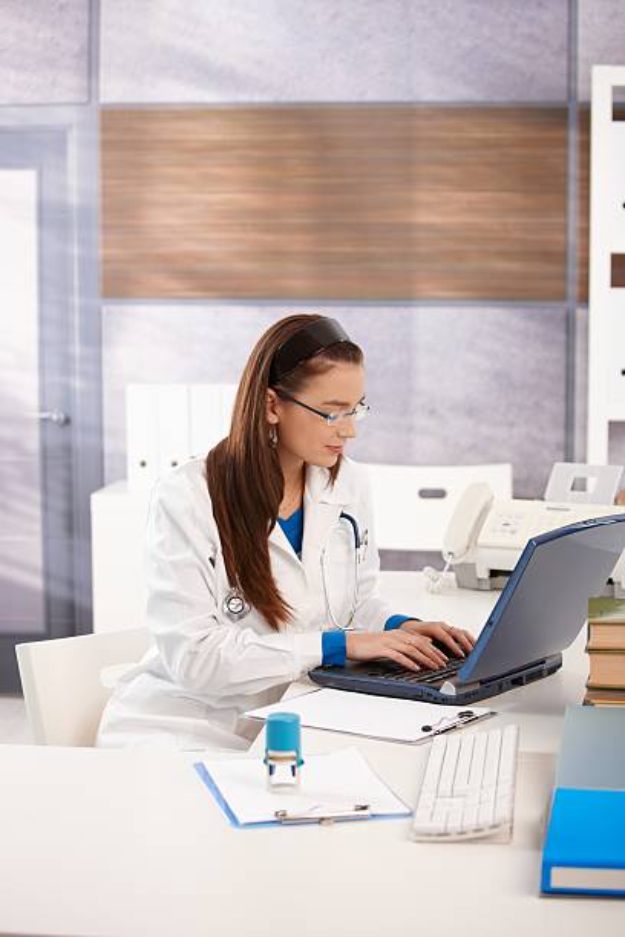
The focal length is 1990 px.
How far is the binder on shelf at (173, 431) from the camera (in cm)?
542.1
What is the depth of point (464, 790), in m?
2.619
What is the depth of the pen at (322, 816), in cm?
255.1
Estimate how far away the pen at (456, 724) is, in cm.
294.3
